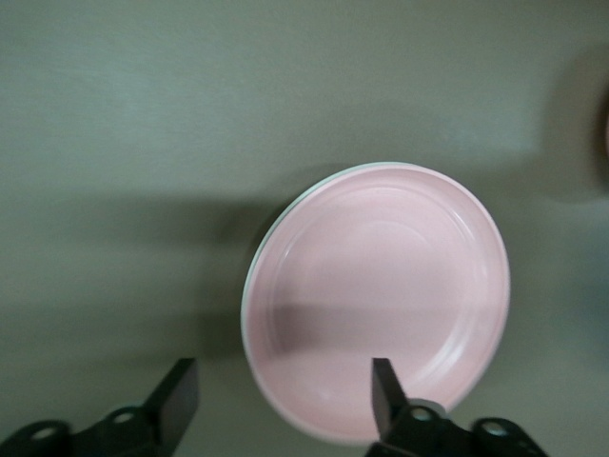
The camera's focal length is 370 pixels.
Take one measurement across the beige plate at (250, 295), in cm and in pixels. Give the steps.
True size ~ 20.9 cm
Edge pixels: (246, 352), (504, 246)
Size in the image = sqrt((504 - 246)**2 + (352 - 246)**2) = 279 px
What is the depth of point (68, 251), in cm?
21.7
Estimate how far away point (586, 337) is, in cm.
36.0
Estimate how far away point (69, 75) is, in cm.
20.1
